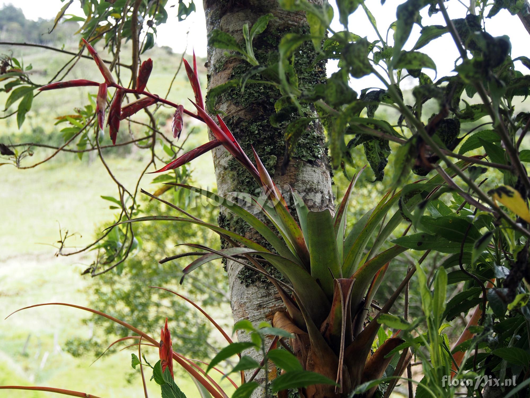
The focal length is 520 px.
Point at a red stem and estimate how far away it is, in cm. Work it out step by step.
Position in the image: (157, 99)
Opposite edges: (109, 84), (203, 120)
Apparent size = sqrt((203 - 109)^2 + (120 - 84)^2) = 101 px
Real size: about 13.9 cm
Distance from the camera = focal length * real size / apparent size = 520 * 13.9 / 101 = 71.6 cm
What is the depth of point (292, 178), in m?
1.040
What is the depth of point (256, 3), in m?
1.185
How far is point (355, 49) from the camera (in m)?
0.517
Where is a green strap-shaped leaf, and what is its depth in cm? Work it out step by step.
Position in the image: (203, 223)
Opposite edges: (106, 228), (268, 250)
Apparent size = sqrt((268 - 106)^2 + (250 - 228)^2) = 163 px
Real size: about 24.9 cm
Distance from the camera = focal length * real size / apparent size = 520 * 24.9 / 163 = 79.4 cm
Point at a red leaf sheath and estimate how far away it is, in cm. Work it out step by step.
Position in the image: (228, 142)
Opposite edges: (191, 102), (259, 180)
Apparent size = sqrt((259 - 191)^2 + (180 - 102)^2) = 103 px
Real size: about 15.0 cm
Distance from the camera = focal length * real size / apparent size = 520 * 15.0 / 103 = 75.7 cm
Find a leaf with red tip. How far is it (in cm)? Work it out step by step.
Position in the image: (284, 213)
Opposite edges: (252, 148), (309, 268)
Apparent size = sqrt((309 - 252)^2 + (268 - 148)^2) = 133 px
Real size: about 20.3 cm
Distance from the camera = focal length * real size / apparent size = 520 * 20.3 / 133 = 79.4 cm
